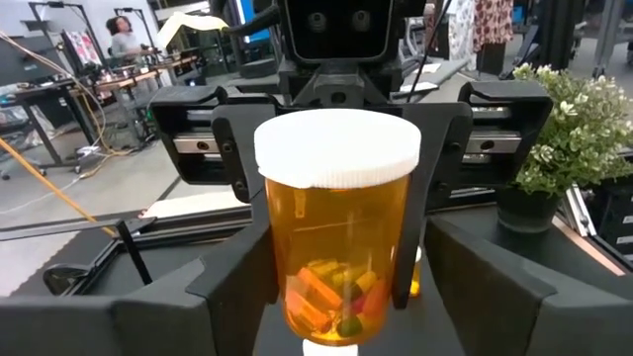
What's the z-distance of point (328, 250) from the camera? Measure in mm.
83 mm
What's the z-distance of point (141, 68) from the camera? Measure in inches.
175.0 in
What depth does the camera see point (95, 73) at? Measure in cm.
415.2 cm
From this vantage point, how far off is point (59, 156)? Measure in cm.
386.8 cm
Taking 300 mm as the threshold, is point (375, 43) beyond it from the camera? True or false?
false
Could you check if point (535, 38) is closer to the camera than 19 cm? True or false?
false
